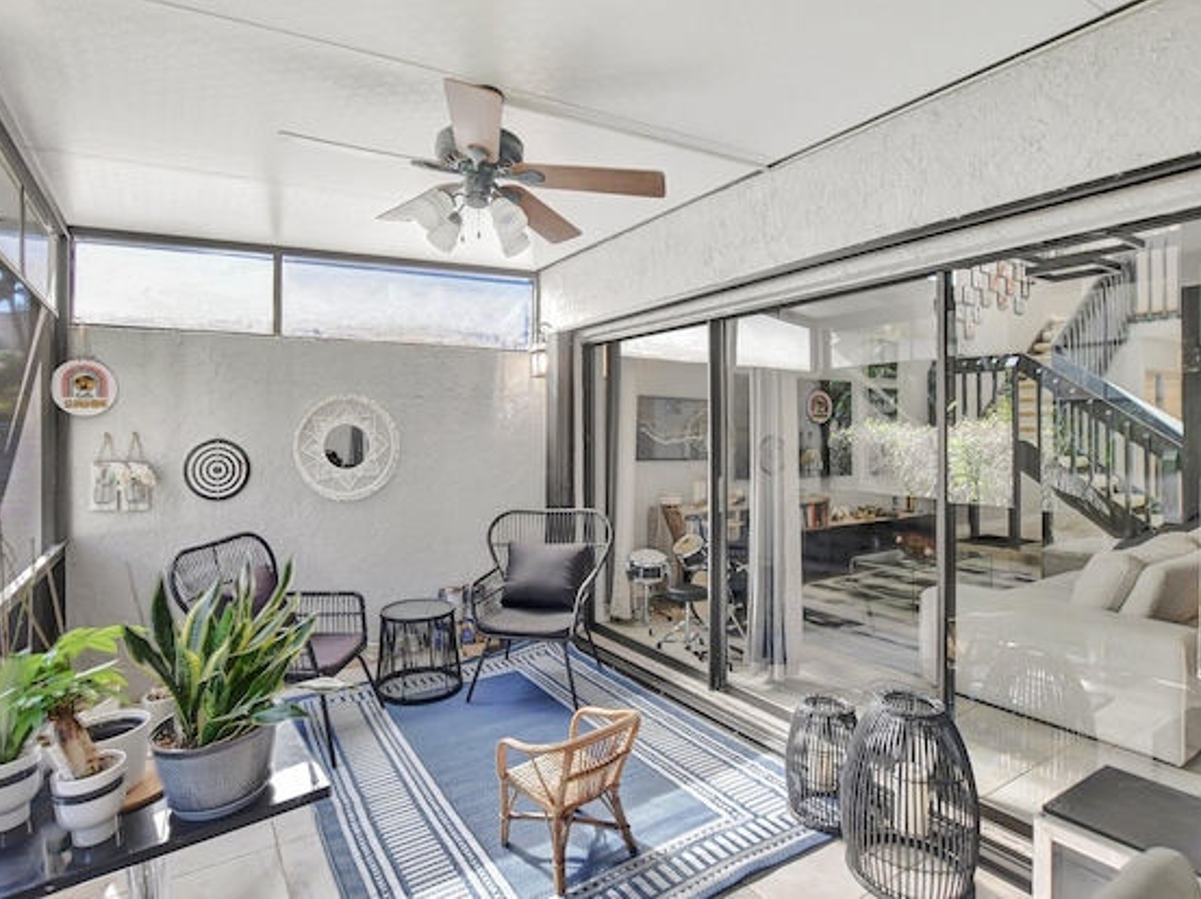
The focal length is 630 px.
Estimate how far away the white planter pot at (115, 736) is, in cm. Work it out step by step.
Edge pixels: (129, 708), (129, 792)
True size ~ 18.8 cm
Apparent size = 792 - 708 = 84 px
Depth = focal length * true size / apparent size = 630 * 18.8 / 84 = 141.0 cm
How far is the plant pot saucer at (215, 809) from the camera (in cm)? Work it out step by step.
Edge pixels: (167, 804), (266, 790)
True size ~ 20.7 cm
Apparent size = sqrt((266 - 167)**2 + (804 - 790)**2) = 100 px
Depth = focal length * true size / apparent size = 630 * 20.7 / 100 = 130.4 cm
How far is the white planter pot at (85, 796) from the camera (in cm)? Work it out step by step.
Edge pixels: (100, 749), (100, 844)
True size ~ 18.3 cm
Apparent size = 844 - 749 = 95 px
Depth = focal length * true size / apparent size = 630 * 18.3 / 95 = 121.4 cm
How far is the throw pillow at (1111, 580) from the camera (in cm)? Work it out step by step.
Edge pixels: (1123, 551), (1091, 608)
True size ~ 20.4 cm
Apparent size = sqrt((1123 - 1091)**2 + (608 - 551)**2) = 65 px
Depth = focal length * true size / apparent size = 630 * 20.4 / 65 = 197.7 cm
